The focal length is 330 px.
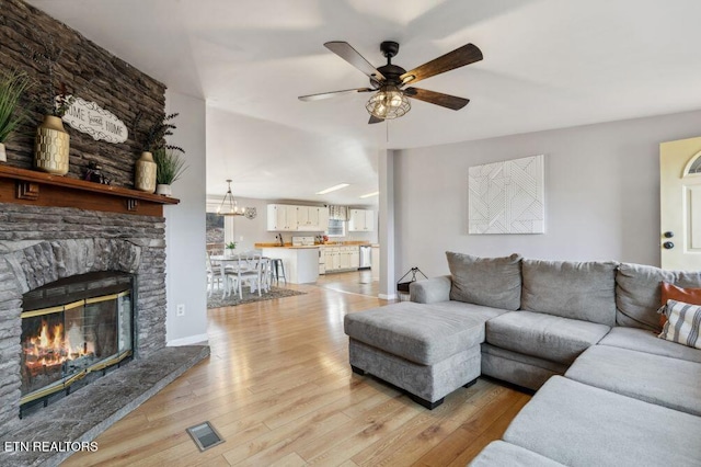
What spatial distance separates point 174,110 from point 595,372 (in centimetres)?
377

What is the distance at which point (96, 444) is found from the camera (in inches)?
70.3

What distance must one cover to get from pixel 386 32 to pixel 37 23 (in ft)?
7.02

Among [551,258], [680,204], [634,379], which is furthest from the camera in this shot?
[551,258]

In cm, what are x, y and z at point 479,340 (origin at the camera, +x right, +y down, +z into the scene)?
(92, 77, 240)

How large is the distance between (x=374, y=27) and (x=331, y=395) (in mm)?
2473

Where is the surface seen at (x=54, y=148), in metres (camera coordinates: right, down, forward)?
(-1.70, -0.49, 1.91)

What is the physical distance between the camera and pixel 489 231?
4609 millimetres

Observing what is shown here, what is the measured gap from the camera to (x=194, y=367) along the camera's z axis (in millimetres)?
2814

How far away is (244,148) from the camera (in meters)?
5.18

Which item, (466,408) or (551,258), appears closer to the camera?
(466,408)

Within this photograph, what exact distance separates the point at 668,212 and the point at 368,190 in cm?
657

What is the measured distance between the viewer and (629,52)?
2385 millimetres

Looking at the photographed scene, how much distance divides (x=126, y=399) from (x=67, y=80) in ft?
6.92

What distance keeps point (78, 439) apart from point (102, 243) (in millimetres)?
1251

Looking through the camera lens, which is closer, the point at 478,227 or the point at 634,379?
the point at 634,379

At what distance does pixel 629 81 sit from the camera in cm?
283

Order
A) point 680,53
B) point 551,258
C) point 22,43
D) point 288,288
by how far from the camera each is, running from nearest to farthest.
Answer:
point 22,43
point 680,53
point 551,258
point 288,288

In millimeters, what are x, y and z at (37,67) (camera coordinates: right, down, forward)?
(-1897, -1007, 2025)

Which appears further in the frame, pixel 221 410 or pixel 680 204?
pixel 680 204

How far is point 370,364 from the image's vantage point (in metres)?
2.48

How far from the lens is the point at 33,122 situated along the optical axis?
1979mm

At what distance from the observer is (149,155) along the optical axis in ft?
9.09
